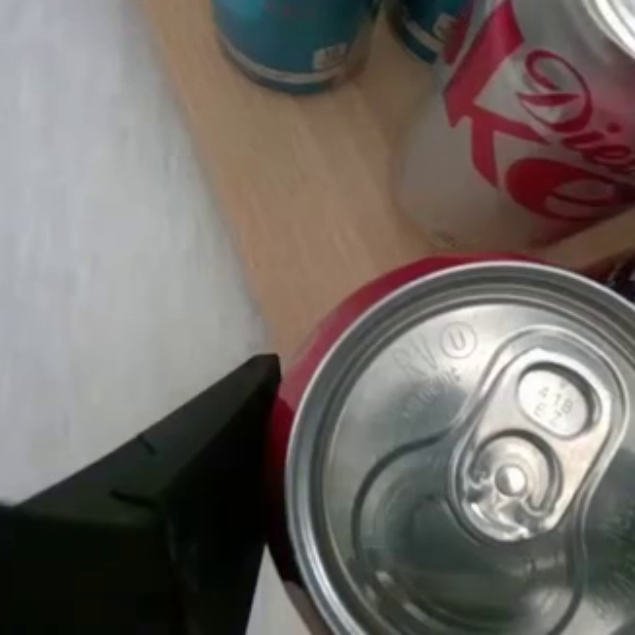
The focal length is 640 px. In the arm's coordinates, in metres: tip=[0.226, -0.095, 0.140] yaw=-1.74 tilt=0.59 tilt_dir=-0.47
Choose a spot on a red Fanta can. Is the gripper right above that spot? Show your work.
Red Fanta can: at (499, 462)
Where the gripper would land: (471, 394)
Gap right in the image ~ -0.006 m (as if seen from straight overhead; perspective puts the point's pixel right of the landing spot)
Gap up in the image ~ -0.009 m
Image right, in the arm's axes = (cos(yaw), sin(yaw)) = (cos(-1.74), sin(-1.74)) = (-0.168, -0.986)
Image up, in the arm's axes = (-sin(yaw), cos(yaw)) = (0.986, -0.168)
Move = gap right * image right + gap up * image up = -0.006 * (-0.168, -0.986) + (-0.009) * (0.986, -0.168) = (-0.008, 0.007) m
Target = tip + move = (0.226, -0.095) + (-0.008, 0.007) = (0.218, -0.088) m
Distance to move = sqrt((-0.008)**2 + 0.007**2) = 0.011 m
Lined up (within 0.02 m)? 0.011 < 0.02, so yes
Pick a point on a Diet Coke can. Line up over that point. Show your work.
Diet Coke can: at (632, 55)
Where the gripper would land: (471, 394)
Gap right in the image ~ 0.019 m
Gap up in the image ~ 0.053 m
Image right, in the arm's axes = (cos(yaw), sin(yaw)) = (cos(-1.74), sin(-1.74)) = (-0.168, -0.986)
Image up, in the arm's axes = (-sin(yaw), cos(yaw)) = (0.986, -0.168)
Move = gap right * image right + gap up * image up = 0.019 * (-0.168, -0.986) + 0.053 * (0.986, -0.168) = (0.049, -0.028) m
Target = tip + move = (0.226, -0.095) + (0.049, -0.028) = (0.275, -0.123) m
Distance to move = sqrt(0.049**2 + (-0.028)**2) = 0.056 m
Already lined up (within 0.02 m)? 0.056 >= 0.02, so no
